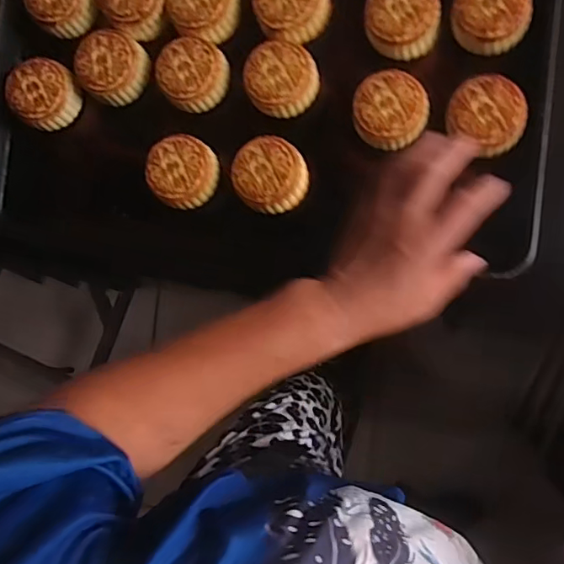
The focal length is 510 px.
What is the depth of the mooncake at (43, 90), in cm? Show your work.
Edge pixels: (4, 95), (82, 96)
True span ≈ 8.7 cm
Apparent span = √((82 − 4)² + (96 − 95)²) = 78 px
Distance from the camera = focal length × true span / apparent span = 510 × 8.7 / 78 = 56.9 cm
